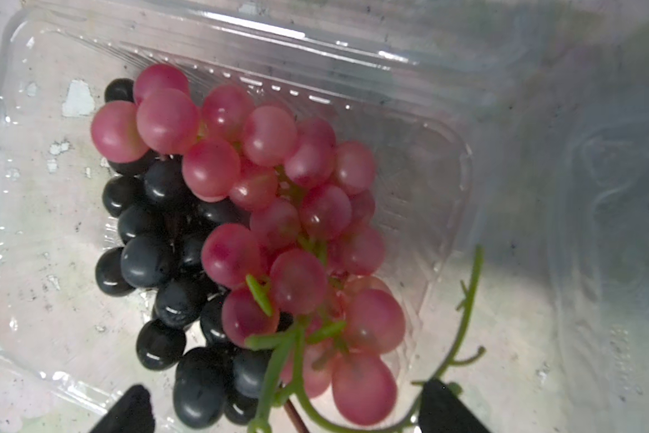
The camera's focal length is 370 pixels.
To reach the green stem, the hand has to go right.
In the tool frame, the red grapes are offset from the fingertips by 0 inches to the left, 1 inch up and 2 inches forward.
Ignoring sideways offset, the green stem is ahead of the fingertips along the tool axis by 2 inches.
